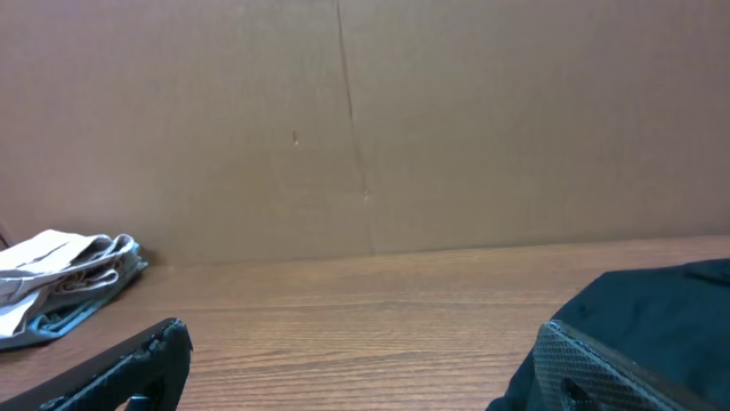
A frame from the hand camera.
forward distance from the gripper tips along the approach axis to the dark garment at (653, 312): 220 millimeters.
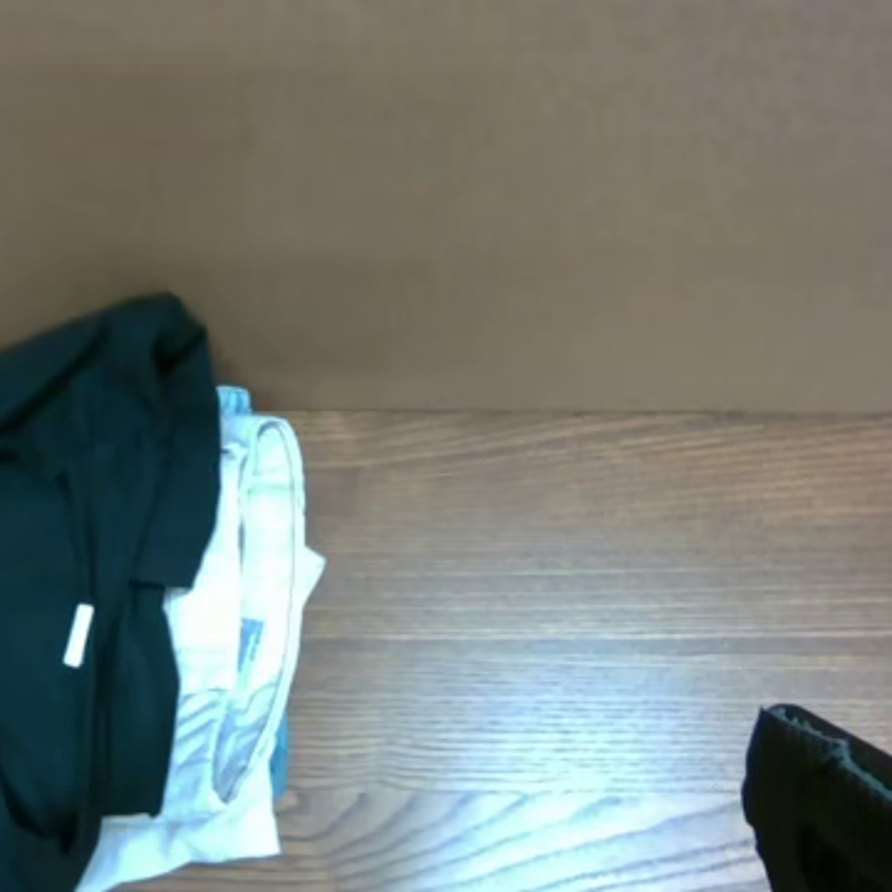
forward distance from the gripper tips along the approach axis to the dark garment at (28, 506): 270 millimeters.
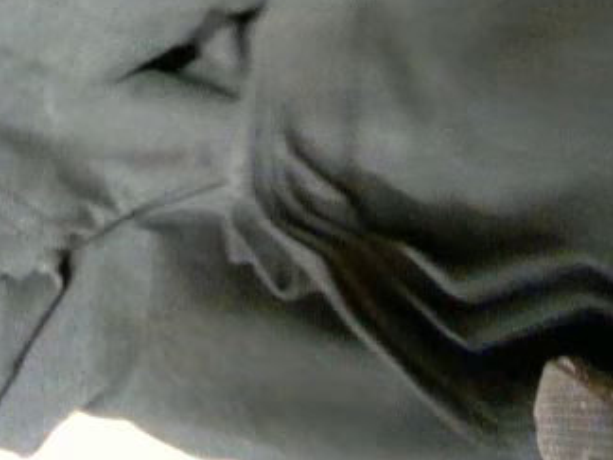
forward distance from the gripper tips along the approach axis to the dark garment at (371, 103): 78 millimeters.
